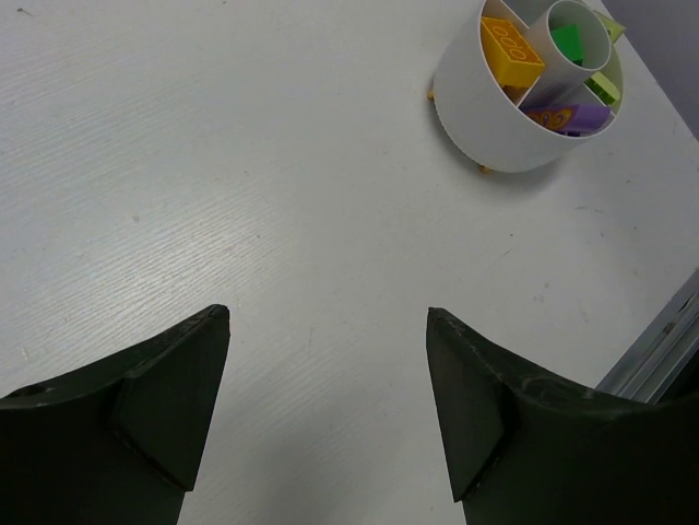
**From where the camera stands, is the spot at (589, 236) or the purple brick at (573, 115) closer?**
The purple brick at (573, 115)

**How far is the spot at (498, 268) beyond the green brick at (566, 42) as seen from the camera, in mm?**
About 67 mm

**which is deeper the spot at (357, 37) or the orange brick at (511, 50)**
The spot at (357, 37)

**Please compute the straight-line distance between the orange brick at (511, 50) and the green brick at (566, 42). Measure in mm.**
About 52 mm

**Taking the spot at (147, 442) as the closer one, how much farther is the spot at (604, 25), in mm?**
About 257 mm

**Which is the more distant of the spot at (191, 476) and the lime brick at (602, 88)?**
The lime brick at (602, 88)

